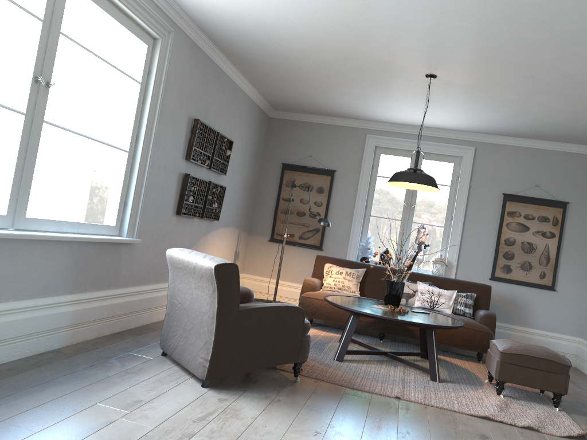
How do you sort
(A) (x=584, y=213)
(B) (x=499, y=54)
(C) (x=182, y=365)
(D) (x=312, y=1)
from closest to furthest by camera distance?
(C) (x=182, y=365) < (D) (x=312, y=1) < (B) (x=499, y=54) < (A) (x=584, y=213)

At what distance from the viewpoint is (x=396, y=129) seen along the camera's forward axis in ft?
22.8

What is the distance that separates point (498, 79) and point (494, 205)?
2391 millimetres

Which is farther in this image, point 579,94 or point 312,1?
point 579,94

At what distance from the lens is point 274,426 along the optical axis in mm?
2715

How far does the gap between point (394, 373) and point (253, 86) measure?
3762 mm

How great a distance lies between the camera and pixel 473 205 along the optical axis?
668 cm

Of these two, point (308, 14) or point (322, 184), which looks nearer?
point (308, 14)

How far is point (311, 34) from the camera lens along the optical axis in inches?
171

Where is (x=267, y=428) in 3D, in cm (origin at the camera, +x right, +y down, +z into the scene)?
(-14, 111, 267)

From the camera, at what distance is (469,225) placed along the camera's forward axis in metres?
6.68

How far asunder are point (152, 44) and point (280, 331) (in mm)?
2557

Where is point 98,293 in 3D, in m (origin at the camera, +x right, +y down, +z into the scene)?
(-1.48, 0.58, 3.86)

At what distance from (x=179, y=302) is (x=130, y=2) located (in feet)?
7.16

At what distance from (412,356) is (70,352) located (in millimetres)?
3092

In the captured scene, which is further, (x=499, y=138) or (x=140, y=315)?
(x=499, y=138)

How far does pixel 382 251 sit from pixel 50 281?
457cm

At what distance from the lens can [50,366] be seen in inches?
121

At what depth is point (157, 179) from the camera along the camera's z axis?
4499mm

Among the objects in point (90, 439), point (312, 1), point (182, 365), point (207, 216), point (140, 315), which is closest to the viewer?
point (90, 439)

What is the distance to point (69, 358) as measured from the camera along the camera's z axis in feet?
10.8

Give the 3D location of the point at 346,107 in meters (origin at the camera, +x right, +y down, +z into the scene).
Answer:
(0.68, -1.39, 6.48)

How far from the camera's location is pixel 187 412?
270 centimetres
